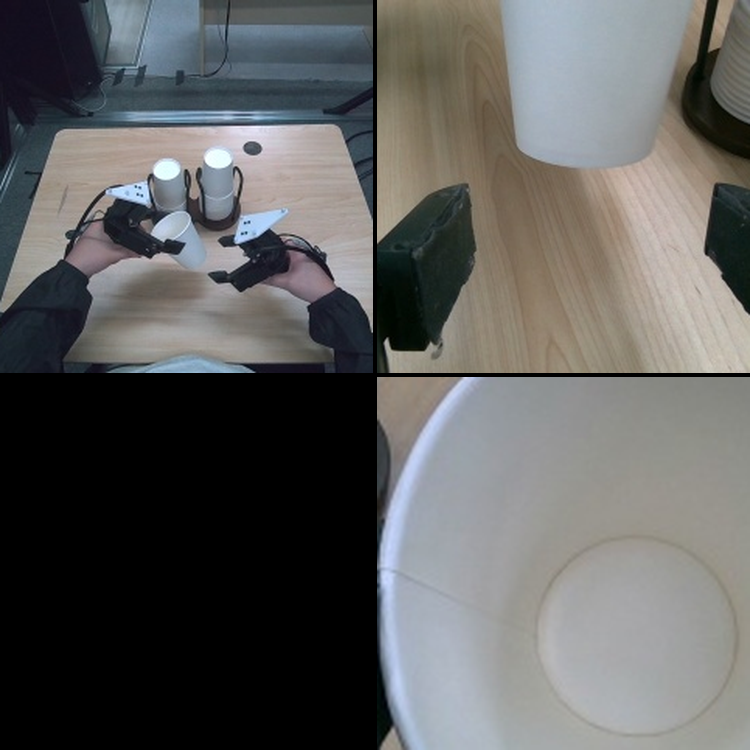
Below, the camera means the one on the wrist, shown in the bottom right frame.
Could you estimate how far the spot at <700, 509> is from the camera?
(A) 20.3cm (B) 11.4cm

(B)

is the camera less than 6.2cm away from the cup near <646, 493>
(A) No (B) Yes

(A)

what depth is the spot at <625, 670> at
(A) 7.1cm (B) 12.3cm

(B)

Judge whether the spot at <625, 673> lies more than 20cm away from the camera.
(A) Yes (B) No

(B)

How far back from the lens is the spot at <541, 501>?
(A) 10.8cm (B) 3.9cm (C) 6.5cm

(A)

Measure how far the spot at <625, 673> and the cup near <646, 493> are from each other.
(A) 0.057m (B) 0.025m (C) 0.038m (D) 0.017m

(C)

